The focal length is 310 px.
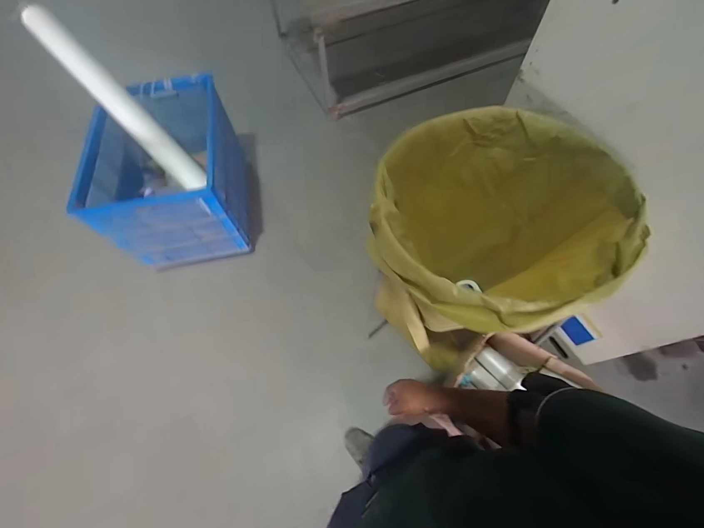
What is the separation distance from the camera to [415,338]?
45.88 inches

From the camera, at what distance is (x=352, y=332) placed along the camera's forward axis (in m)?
1.518

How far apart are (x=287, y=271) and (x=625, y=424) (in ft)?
5.599

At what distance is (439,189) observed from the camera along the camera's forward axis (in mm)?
1200

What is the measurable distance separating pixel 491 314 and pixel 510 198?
556 mm

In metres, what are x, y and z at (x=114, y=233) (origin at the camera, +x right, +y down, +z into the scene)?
(-1.069, -0.136, 1.384)

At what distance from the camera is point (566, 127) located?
2.656ft

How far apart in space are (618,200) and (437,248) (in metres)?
0.777

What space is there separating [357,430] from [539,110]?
1.342 m

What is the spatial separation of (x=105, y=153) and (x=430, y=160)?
1.507 metres

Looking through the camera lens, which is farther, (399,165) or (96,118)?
(96,118)

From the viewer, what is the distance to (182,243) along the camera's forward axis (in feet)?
5.075

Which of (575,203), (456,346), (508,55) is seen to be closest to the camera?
(575,203)

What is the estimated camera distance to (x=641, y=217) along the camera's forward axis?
26.56 inches

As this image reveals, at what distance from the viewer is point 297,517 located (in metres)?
1.265

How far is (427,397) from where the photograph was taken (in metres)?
0.575

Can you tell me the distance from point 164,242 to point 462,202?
1392 mm

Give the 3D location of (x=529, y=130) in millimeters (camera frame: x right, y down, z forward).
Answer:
(516, -389, 892)

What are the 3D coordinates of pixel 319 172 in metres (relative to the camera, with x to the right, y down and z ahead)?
(-0.223, -0.638, 2.135)

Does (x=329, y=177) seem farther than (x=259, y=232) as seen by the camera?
Yes

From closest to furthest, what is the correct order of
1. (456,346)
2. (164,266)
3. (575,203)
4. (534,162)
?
1. (575,203)
2. (534,162)
3. (456,346)
4. (164,266)

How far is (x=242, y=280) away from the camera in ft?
6.205
